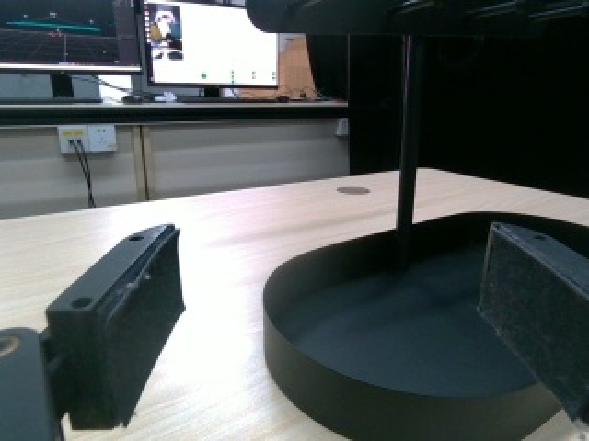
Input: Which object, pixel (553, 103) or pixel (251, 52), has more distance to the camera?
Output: pixel (251, 52)
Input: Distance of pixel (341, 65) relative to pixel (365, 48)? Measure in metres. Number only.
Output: 0.21
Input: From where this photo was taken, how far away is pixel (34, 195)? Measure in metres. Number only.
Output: 1.25
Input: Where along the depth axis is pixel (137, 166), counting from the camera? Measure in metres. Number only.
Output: 1.38
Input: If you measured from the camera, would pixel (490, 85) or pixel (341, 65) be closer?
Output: pixel (490, 85)
